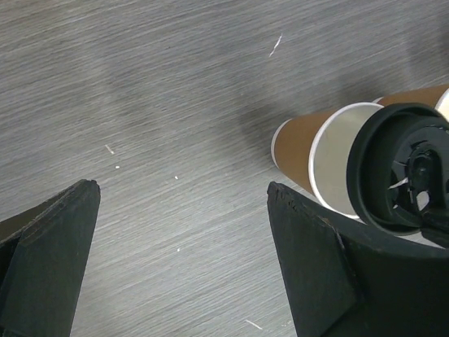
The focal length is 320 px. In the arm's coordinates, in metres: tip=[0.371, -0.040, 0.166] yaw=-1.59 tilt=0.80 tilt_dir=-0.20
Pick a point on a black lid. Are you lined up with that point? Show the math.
Black lid: at (397, 174)
Where the gripper would land if lowered straight down: (153, 153)
Gap right in the image ≈ 0.134 m
Gap up in the image ≈ 0.000 m
Image right, in the arm's axes = (cos(yaw), sin(yaw)) = (cos(-1.59), sin(-1.59)) = (-0.019, -1.000)
Image up, in the arm's axes = (-sin(yaw), cos(yaw)) = (1.000, -0.019)
Move = gap right × image right + gap up × image up = 0.134 × (-0.019, -1.000) + 0.000 × (1.000, -0.019) = (-0.003, -0.134) m
Target = tip + move = (0.371, -0.040) + (-0.003, -0.134) = (0.368, -0.174) m
Length of the move = √((-0.003)² + (-0.134)²) = 0.134 m
Lined up (within 0.02 m)? 0.134 ≥ 0.02, so no
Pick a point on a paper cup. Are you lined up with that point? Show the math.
Paper cup: at (333, 138)
Where the gripper would land if lowered straight down: (153, 153)
Gap right in the image ≈ 0.118 m
Gap up in the image ≈ 0.018 m
Image right, in the arm's axes = (cos(yaw), sin(yaw)) = (cos(-1.59), sin(-1.59)) = (-0.019, -1.000)
Image up, in the arm's axes = (-sin(yaw), cos(yaw)) = (1.000, -0.019)
Move = gap right × image right + gap up × image up = 0.118 × (-0.019, -1.000) + 0.018 × (1.000, -0.019) = (0.016, -0.118) m
Target = tip + move = (0.371, -0.040) + (0.016, -0.118) = (0.387, -0.158) m
Length of the move = √(0.016² + (-0.118)²) = 0.119 m
Lined up (within 0.02 m)? 0.119 ≥ 0.02, so no
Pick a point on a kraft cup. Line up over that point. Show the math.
Kraft cup: at (435, 97)
Where the gripper would land if lowered straight down: (153, 153)
Gap right in the image ≈ 0.217 m
Gap up in the image ≈ 0.050 m
Image right, in the arm's axes = (cos(yaw), sin(yaw)) = (cos(-1.59), sin(-1.59)) = (-0.019, -1.000)
Image up, in the arm's axes = (-sin(yaw), cos(yaw)) = (1.000, -0.019)
Move = gap right × image right + gap up × image up = 0.217 × (-0.019, -1.000) + 0.050 × (1.000, -0.019) = (0.046, -0.218) m
Target = tip + move = (0.371, -0.040) + (0.046, -0.218) = (0.417, -0.258) m
Length of the move = √(0.046² + (-0.218)²) = 0.223 m
Lined up to begin with (within 0.02 m)? 0.223 ≥ 0.02, so no
